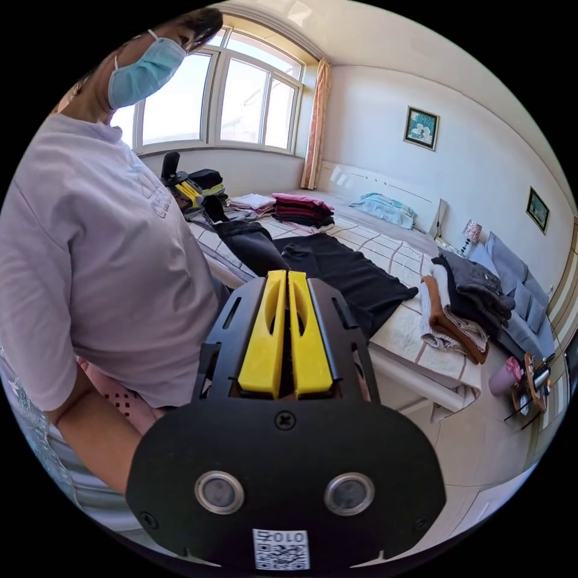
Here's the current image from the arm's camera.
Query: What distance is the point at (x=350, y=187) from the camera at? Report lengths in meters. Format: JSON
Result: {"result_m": 2.55}
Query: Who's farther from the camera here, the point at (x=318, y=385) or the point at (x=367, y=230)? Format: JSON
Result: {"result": "point at (x=367, y=230)"}
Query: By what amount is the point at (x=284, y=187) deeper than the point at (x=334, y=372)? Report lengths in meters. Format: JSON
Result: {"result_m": 2.29}
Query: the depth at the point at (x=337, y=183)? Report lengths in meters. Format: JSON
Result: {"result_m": 2.64}
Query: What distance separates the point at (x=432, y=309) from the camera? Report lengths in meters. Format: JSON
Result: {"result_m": 0.47}
